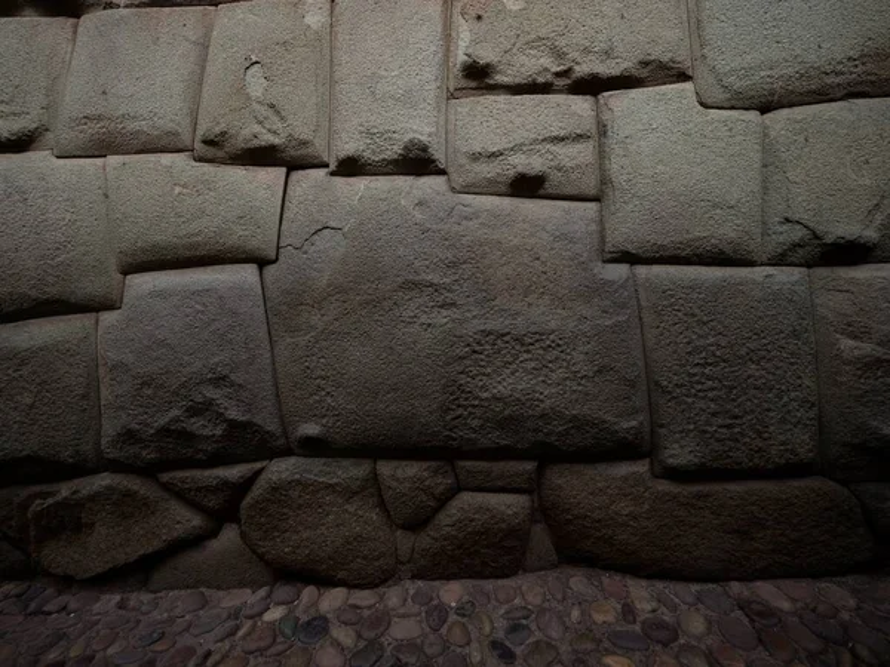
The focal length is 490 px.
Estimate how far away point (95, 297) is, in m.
1.589
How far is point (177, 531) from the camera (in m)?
1.602
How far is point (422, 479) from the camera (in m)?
1.563
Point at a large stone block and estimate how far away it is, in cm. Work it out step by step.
Location: (450, 323)
Opposite edges: (263, 273), (643, 374)
Span in pixels = √((643 − 263)² + (374 − 273)²) = 393 px
True span ≈ 121.1 cm
Distance = focal length × true span ÷ span in pixels = 490 × 121.1 ÷ 393 = 151.0 cm
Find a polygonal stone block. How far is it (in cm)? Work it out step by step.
Location: (730, 369)
Opposite edges: (708, 267), (749, 475)
Span in pixels = √((749 − 708)² + (475 − 267)²) = 212 px
True span ≈ 64.9 cm
Distance = focal length × true span ÷ span in pixels = 490 × 64.9 ÷ 212 = 150.0 cm
